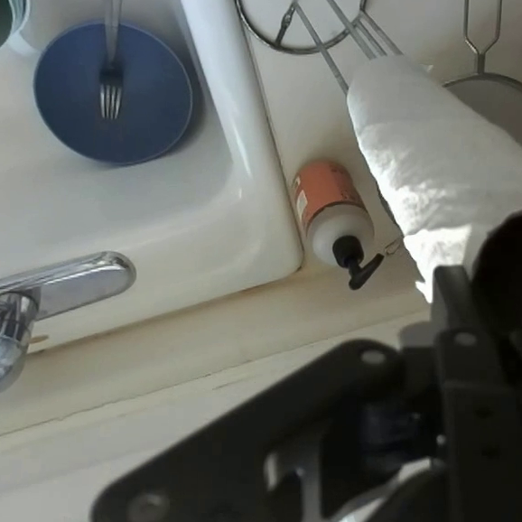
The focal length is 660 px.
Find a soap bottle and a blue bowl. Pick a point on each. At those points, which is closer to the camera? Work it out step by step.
Soap bottle: at (336, 223), depth ≈ 63.6 cm
Blue bowl: at (131, 139), depth ≈ 78.5 cm
Depths: 63.6 < 78.5
Closer to the camera: soap bottle
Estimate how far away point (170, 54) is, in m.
0.740
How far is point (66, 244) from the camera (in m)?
0.731
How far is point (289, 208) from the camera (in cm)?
73.4
